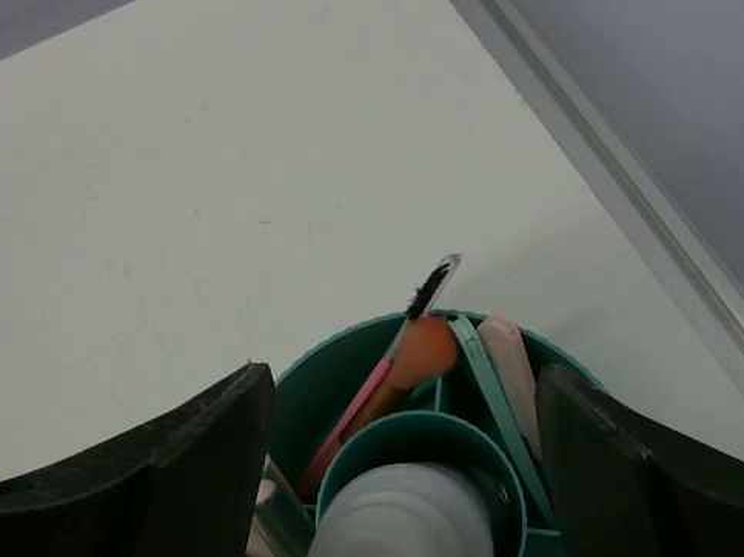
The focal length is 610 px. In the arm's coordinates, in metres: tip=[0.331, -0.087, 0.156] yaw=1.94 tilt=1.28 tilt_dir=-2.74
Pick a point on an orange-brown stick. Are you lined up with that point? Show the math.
Orange-brown stick: pixel (425, 354)
Where the gripper would land, going straight down: (422, 417)
Error right in the picture ≈ -0.001 m
Error up in the picture ≈ 0.026 m
Picture right, in the arm's axes = (cos(yaw), sin(yaw)) = (cos(1.94), sin(1.94)) = (-0.361, 0.933)
Picture up, in the arm's axes = (-sin(yaw), cos(yaw)) = (-0.933, -0.361)
Move = error right · picture right + error up · picture up = -0.001 · (-0.361, 0.933) + 0.026 · (-0.933, -0.361) = (-0.024, -0.010) m
New position = tip + move = (0.331, -0.087) + (-0.024, -0.010) = (0.307, -0.097) m
Length of the move = √((-0.024)² + (-0.010)²) = 0.026 m
Lined up (within 0.02 m)? 0.026 ≥ 0.02, so no
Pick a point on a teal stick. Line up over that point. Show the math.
Teal stick: pixel (489, 379)
Where the gripper would land, going straight down: (422, 417)
Error right in the picture ≈ 0.021 m
Error up in the picture ≈ 0.019 m
Picture right, in the arm's axes = (cos(yaw), sin(yaw)) = (cos(1.94), sin(1.94)) = (-0.361, 0.933)
Picture up, in the arm's axes = (-sin(yaw), cos(yaw)) = (-0.933, -0.361)
Move = error right · picture right + error up · picture up = 0.021 · (-0.361, 0.933) + 0.019 · (-0.933, -0.361) = (-0.025, 0.013) m
New position = tip + move = (0.331, -0.087) + (-0.025, 0.013) = (0.306, -0.074) m
Length of the move = √((-0.025)² + 0.013²) = 0.028 m
Lined up already (within 0.02 m)? 0.028 ≥ 0.02, so no
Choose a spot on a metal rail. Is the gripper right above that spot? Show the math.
Metal rail: pixel (638, 202)
Where the gripper would land, going straight down: (422, 417)
Error right in the picture ≈ 0.115 m
Error up in the picture ≈ 0.154 m
Picture right, in the arm's axes = (cos(yaw), sin(yaw)) = (cos(1.94), sin(1.94)) = (-0.361, 0.933)
Picture up, in the arm's axes = (-sin(yaw), cos(yaw)) = (-0.933, -0.361)
Move = error right · picture right + error up · picture up = 0.115 · (-0.361, 0.933) + 0.154 · (-0.933, -0.361) = (-0.185, 0.052) m
New position = tip + move = (0.331, -0.087) + (-0.185, 0.052) = (0.146, -0.035) m
Length of the move = √((-0.185)² + 0.052²) = 0.192 m
Lined up (within 0.02 m)? 0.192 ≥ 0.02, so no
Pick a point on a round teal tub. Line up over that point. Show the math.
Round teal tub: pixel (294, 396)
Where the gripper would land, going straight down: (422, 417)
Error right in the picture ≈ -0.052 m
Error up in the picture ≈ 0.017 m
Picture right, in the arm's axes = (cos(yaw), sin(yaw)) = (cos(1.94), sin(1.94)) = (-0.361, 0.933)
Picture up, in the arm's axes = (-sin(yaw), cos(yaw)) = (-0.933, -0.361)
Move = error right · picture right + error up · picture up = -0.052 · (-0.361, 0.933) + 0.017 · (-0.933, -0.361) = (0.003, -0.055) m
New position = tip + move = (0.331, -0.087) + (0.003, -0.055) = (0.334, -0.142) m
Length of the move = √(0.003² + (-0.055)²) = 0.055 m
Lined up already (within 0.02 m)? 0.055 ≥ 0.02, so no
